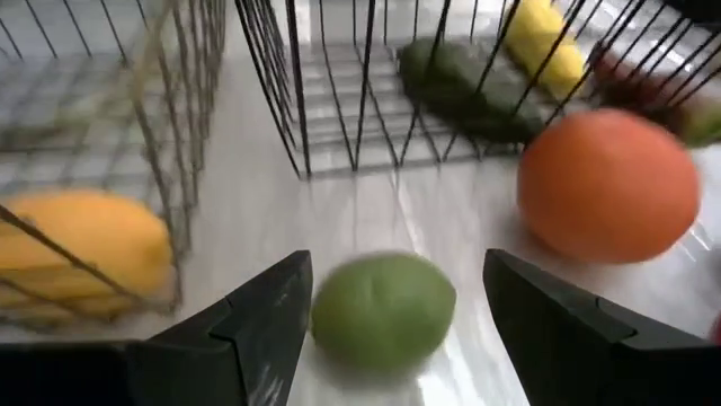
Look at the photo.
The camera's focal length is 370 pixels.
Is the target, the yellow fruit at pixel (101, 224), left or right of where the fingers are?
Left
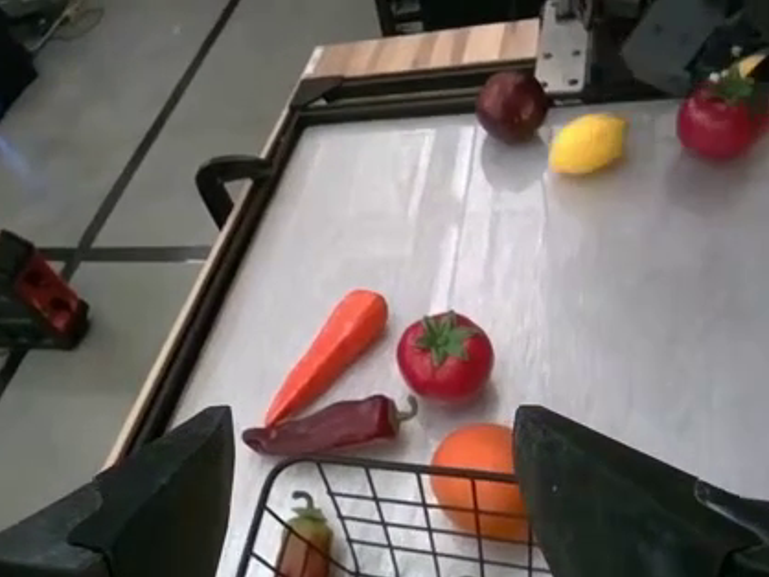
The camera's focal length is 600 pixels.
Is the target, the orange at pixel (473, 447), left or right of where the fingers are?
Right
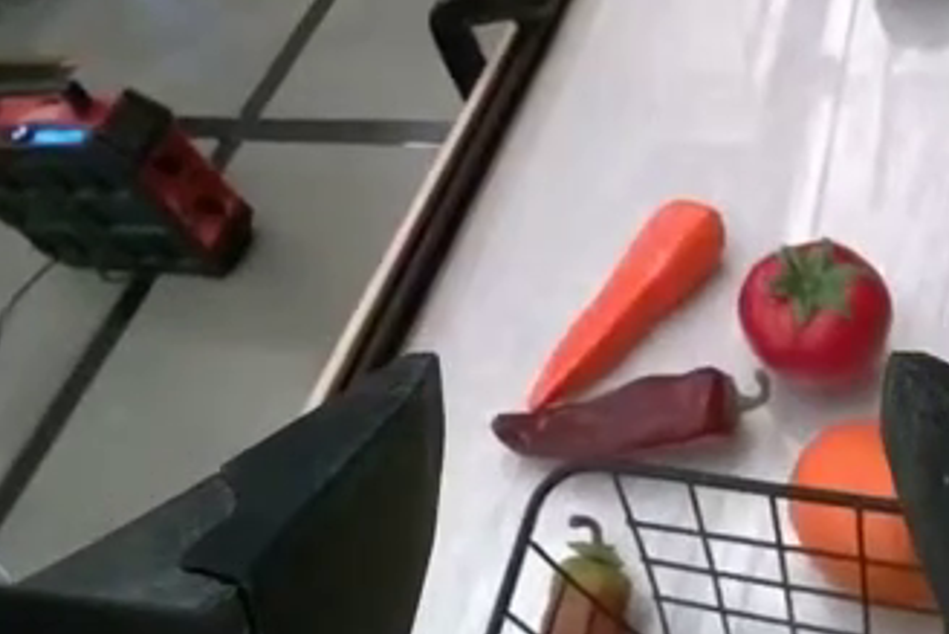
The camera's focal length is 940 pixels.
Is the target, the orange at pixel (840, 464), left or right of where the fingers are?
Right
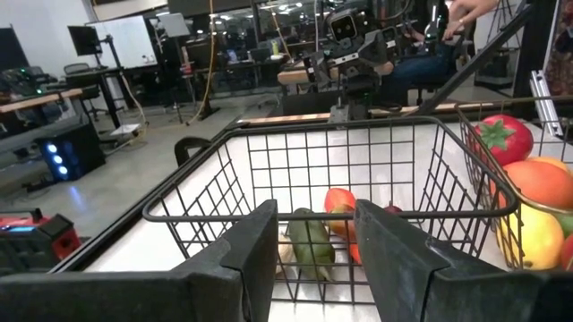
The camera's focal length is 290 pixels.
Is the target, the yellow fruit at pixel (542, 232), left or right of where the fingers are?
Right
